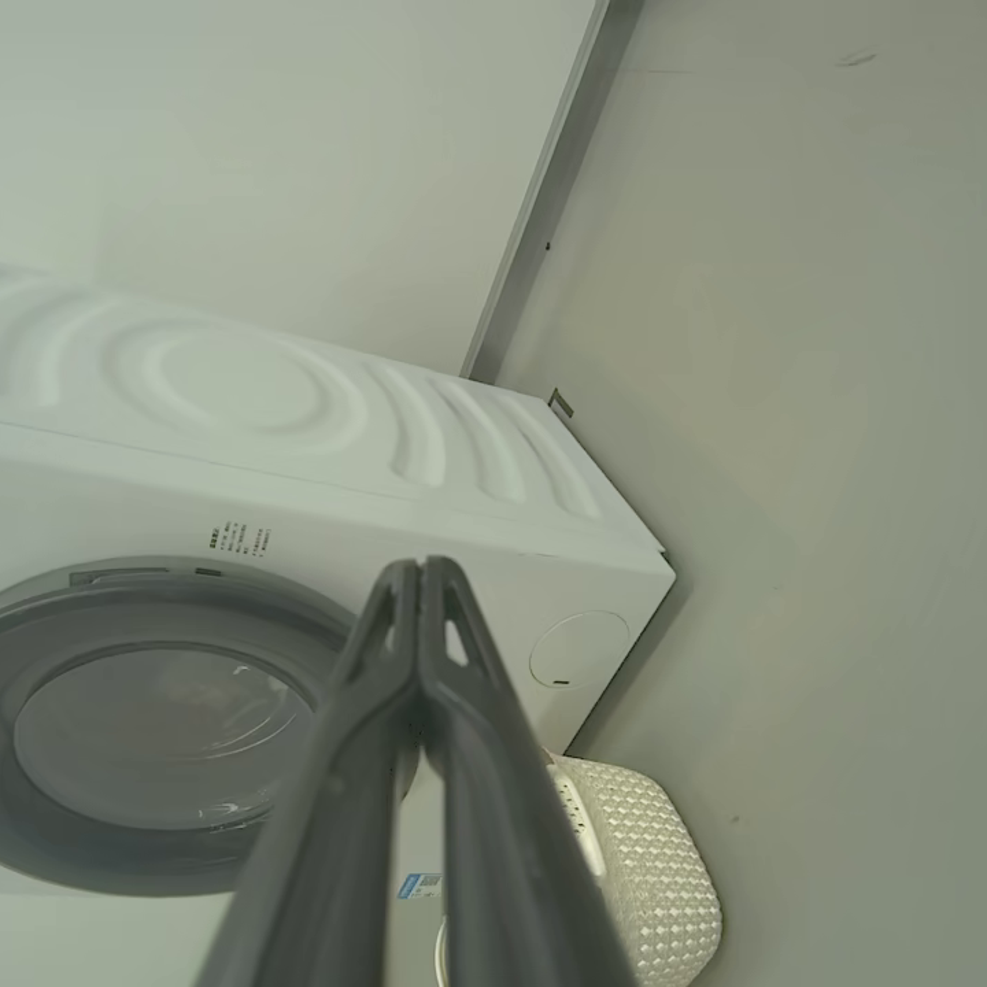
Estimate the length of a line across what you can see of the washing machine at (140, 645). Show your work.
True size ≈ 62.5 cm
Endpoints: (76, 891), (225, 319)
Apparent size = sqrt((225 - 76)^2 + (891 - 319)^2) = 591 px
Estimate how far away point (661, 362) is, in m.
0.82
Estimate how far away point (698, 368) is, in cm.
75.7
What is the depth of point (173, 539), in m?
0.54
